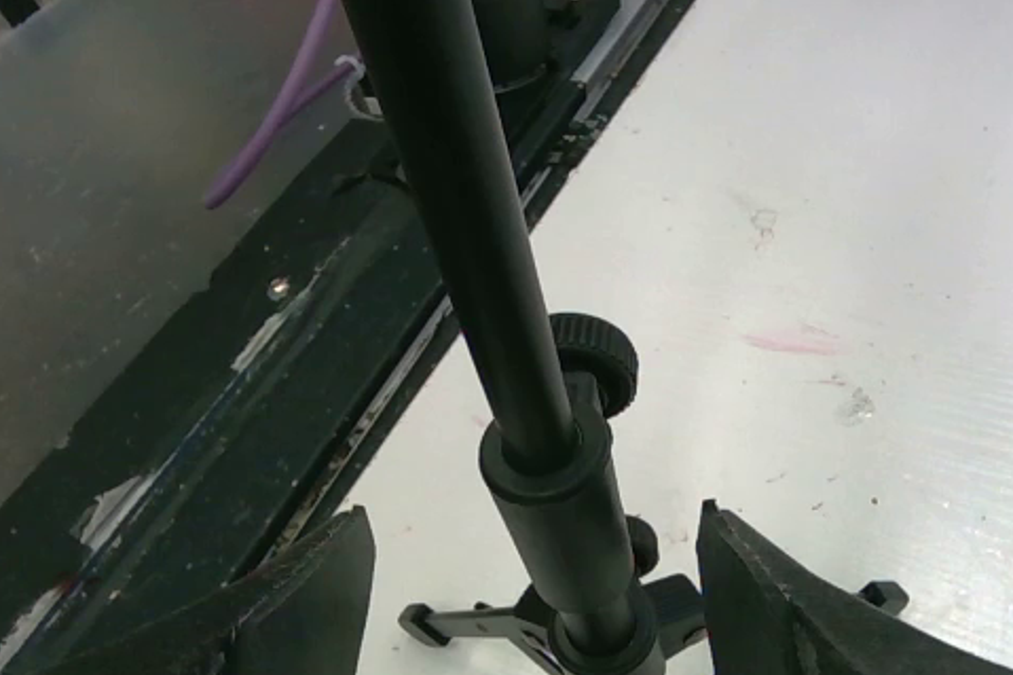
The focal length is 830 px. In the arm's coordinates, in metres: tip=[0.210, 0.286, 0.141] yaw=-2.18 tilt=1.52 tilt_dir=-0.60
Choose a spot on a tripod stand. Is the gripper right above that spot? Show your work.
Tripod stand: pixel (557, 375)
Where the gripper would land: (532, 533)
Offset right in the picture: about 0.012 m
Offset up in the picture: about -0.003 m
Picture right, in the arm's axes = (cos(yaw), sin(yaw)) = (cos(-2.18), sin(-2.18)) = (-0.572, -0.820)
Picture up, in the arm's axes = (-sin(yaw), cos(yaw)) = (0.820, -0.572)
Move = offset right * picture right + offset up * picture up = 0.012 * (-0.572, -0.820) + (-0.003) * (0.820, -0.572) = (-0.009, -0.008) m
Target = tip + move = (0.210, 0.286) + (-0.009, -0.008) = (0.201, 0.278) m
Length of the move = sqrt((-0.009)^2 + (-0.008)^2) = 0.012 m
Lined up (within 0.02 m)? 0.012 < 0.02, so yes
